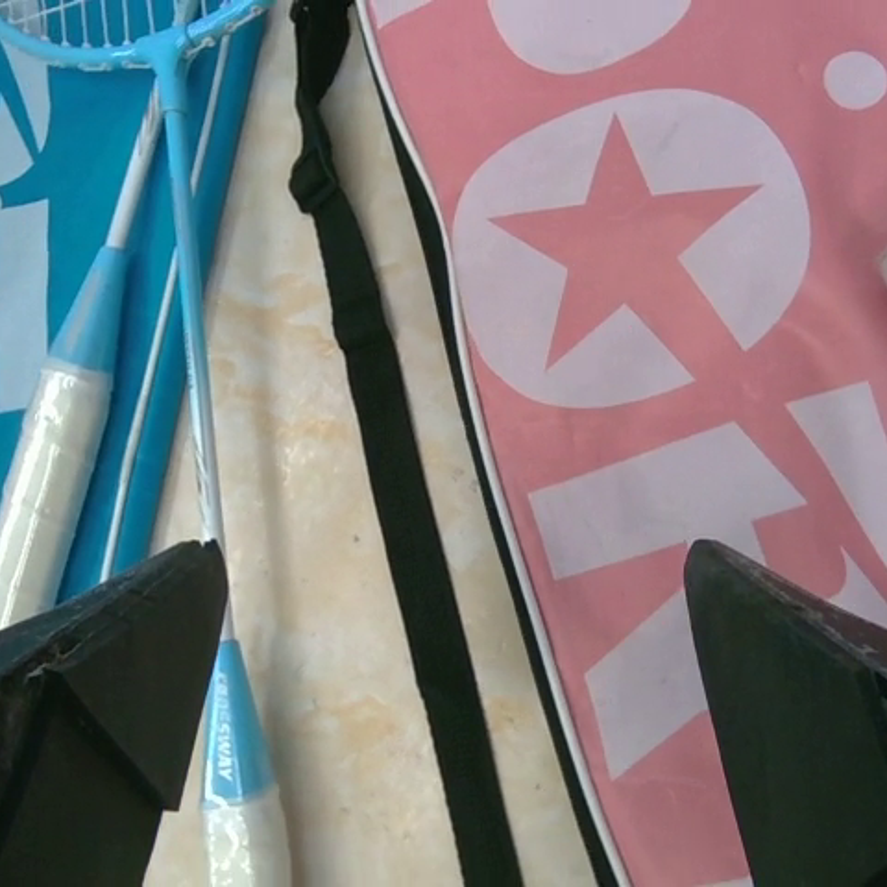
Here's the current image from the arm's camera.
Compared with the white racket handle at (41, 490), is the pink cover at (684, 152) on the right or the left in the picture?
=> Right
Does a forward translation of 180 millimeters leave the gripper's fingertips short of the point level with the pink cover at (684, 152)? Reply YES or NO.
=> NO
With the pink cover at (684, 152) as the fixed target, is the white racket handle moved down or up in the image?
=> Up
